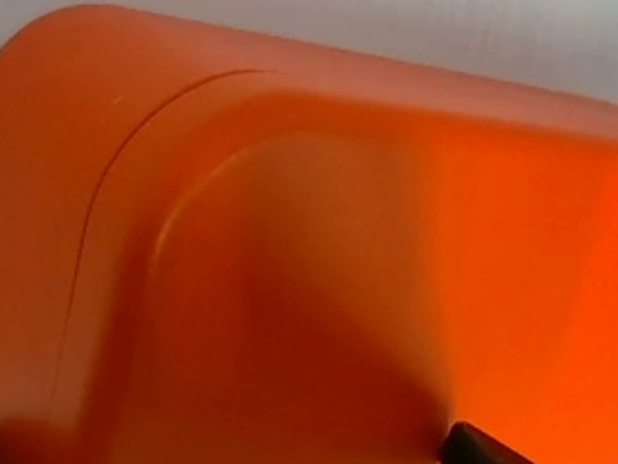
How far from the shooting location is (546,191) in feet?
0.43

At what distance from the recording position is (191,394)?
10.7cm

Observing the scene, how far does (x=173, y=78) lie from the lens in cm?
11.0

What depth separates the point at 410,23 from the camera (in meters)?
0.19

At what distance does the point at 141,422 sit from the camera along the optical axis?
4.11 inches

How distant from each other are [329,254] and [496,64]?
0.11 m

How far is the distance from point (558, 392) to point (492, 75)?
0.274 ft

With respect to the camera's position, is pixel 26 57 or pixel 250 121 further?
pixel 26 57

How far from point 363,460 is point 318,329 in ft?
0.09

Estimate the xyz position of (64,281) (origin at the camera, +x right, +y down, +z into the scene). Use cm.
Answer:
(-3.0, 0.6, 10.7)

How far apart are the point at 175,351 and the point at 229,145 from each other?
0.082 feet

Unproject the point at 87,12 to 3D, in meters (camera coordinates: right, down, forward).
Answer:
(-0.035, -0.035, 0.142)

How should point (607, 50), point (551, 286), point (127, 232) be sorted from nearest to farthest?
point (127, 232), point (551, 286), point (607, 50)

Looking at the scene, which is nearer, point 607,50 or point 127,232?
point 127,232

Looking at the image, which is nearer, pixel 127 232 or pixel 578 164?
pixel 127 232

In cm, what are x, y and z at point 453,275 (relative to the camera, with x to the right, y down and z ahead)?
(2.0, 0.6, 12.6)

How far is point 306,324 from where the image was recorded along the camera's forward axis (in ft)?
0.37

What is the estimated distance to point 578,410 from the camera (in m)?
0.16

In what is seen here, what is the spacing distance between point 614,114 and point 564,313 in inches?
2.31

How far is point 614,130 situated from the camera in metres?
0.15

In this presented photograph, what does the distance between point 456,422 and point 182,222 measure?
6.4cm

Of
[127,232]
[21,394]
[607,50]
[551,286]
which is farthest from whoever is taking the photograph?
[607,50]

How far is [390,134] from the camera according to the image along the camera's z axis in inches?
4.36
